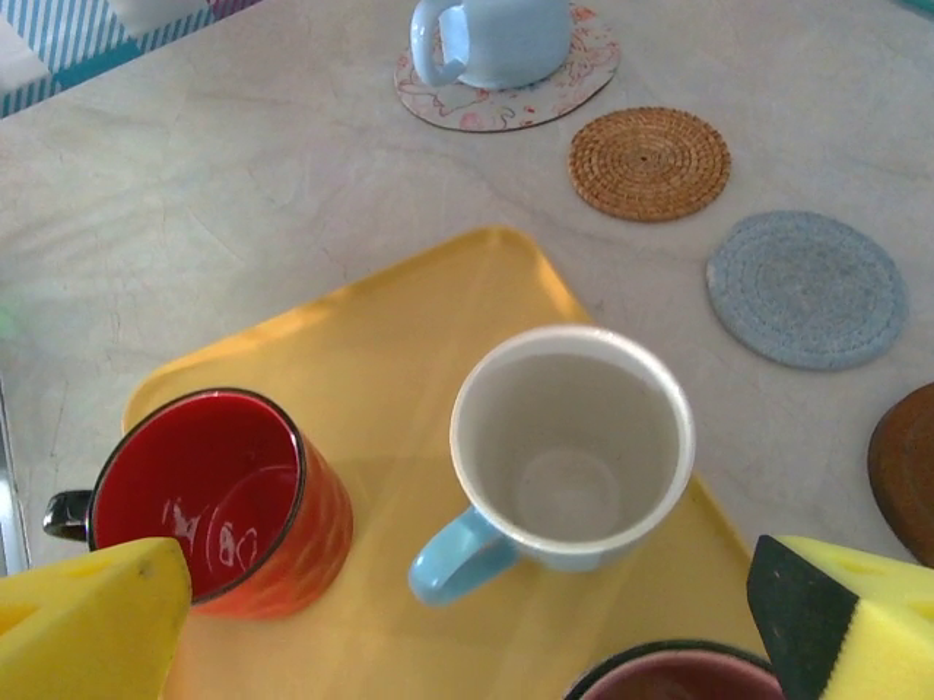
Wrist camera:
Q1. In an image editor, if I drag the light blue cup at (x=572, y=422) horizontally until it overlaps the gripper, which direction, left or right, do I drag?
A. right
B. left
A1. B

Q2. Switching sharp focus from the light blue cup to the pale mug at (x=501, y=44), should the focus distance move nearer or farther?
A. nearer
B. farther
A2. B

Q3. To touch the light blue cup, would the camera have to travel farther than the pale mug is from it?
A. yes
B. no
A3. B

